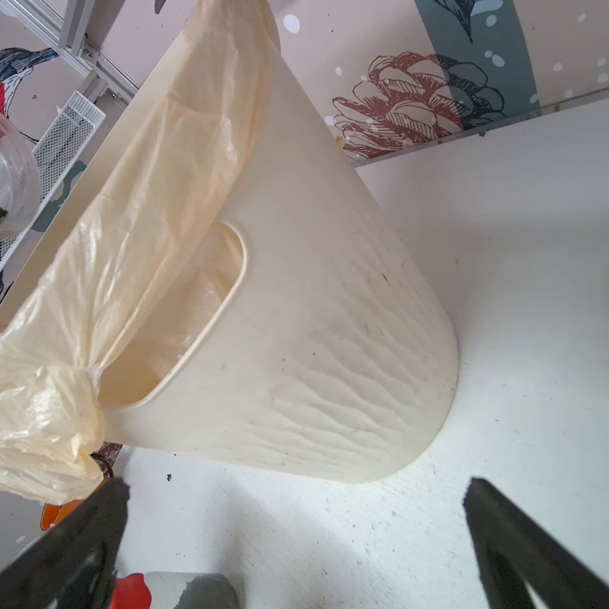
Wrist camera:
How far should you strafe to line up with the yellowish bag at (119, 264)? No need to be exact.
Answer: 57 mm left
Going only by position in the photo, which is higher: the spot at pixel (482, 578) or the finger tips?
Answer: the finger tips
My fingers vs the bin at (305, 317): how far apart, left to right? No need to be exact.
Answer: 5 mm right
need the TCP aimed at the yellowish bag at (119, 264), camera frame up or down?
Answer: up
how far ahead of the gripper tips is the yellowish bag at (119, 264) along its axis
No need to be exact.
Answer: 40 mm
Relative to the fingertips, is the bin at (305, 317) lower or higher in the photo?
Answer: higher
